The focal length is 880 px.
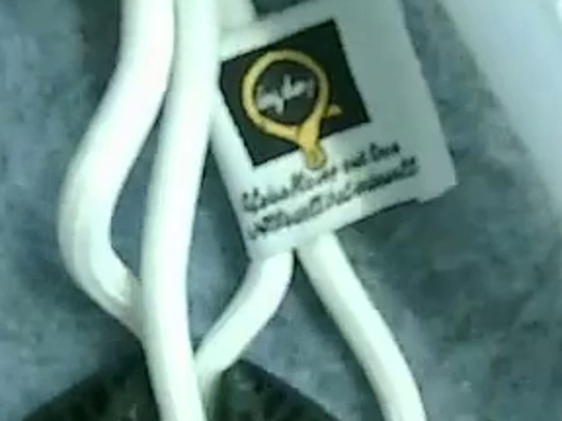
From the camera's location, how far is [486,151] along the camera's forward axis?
0.396ft

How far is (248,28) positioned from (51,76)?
0.026 metres

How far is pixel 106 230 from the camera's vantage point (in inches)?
4.40

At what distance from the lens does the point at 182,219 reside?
11.2 cm

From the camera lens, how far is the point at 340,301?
0.118m

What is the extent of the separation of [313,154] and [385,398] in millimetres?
35

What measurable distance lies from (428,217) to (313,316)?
0.82 inches

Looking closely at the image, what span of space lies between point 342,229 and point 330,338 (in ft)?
0.050

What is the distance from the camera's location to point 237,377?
11.6 centimetres

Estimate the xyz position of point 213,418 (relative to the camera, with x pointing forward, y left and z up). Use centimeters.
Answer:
(11.8, 0.9, -2.8)

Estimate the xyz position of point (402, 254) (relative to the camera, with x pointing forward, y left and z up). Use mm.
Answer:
(121, -17, -6)

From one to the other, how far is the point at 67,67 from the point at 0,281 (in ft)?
0.098

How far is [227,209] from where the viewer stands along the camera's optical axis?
0.391 feet

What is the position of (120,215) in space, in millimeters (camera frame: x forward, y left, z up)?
(119, 22, -1)

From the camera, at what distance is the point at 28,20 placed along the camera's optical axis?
0.112 m

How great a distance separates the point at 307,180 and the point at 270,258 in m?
0.012

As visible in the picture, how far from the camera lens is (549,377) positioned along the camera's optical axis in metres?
0.124

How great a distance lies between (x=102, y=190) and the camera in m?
0.110
